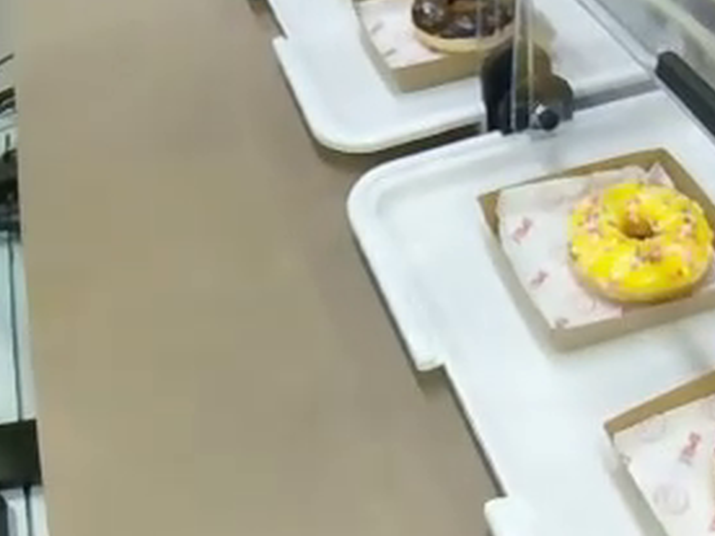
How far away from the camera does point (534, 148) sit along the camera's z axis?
2.219 feet

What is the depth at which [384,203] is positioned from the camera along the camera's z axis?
65.5cm

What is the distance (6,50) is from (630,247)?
2.511 meters

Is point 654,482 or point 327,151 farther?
point 327,151

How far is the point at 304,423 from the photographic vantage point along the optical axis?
1.830 feet

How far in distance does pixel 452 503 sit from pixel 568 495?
0.213 feet

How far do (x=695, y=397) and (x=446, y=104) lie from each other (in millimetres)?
335

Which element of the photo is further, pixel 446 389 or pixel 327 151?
pixel 327 151

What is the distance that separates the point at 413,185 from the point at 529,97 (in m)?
0.104

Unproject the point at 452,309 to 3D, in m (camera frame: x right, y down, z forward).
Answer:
(0.060, 0.026, 0.596)

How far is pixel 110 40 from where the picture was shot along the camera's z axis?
90.6cm

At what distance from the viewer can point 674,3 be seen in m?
0.497

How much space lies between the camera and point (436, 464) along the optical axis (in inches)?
20.68

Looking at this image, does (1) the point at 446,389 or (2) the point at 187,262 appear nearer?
(1) the point at 446,389

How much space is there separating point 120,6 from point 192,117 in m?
0.250

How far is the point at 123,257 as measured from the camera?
680mm

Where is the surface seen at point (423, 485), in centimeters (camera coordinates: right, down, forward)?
(3.8, 12.2, 51.8)

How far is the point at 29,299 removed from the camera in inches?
26.09

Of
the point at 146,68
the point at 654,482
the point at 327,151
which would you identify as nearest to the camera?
the point at 654,482

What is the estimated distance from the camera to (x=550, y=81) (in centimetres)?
64.8

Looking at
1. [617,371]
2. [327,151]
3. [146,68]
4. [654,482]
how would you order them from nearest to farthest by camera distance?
[654,482] → [617,371] → [327,151] → [146,68]

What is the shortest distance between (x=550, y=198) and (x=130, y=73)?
16.87 inches

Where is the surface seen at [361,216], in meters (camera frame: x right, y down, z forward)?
(0.003, -0.035, 0.637)
